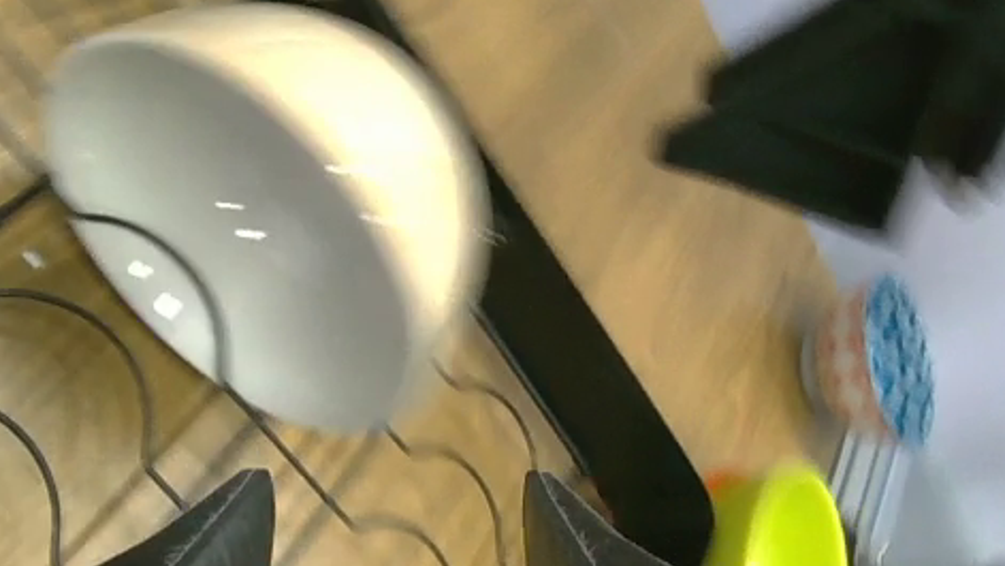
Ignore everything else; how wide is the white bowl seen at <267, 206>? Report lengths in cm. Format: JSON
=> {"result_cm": 10.7}
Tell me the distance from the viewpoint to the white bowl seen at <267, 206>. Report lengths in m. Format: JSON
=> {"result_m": 0.190}
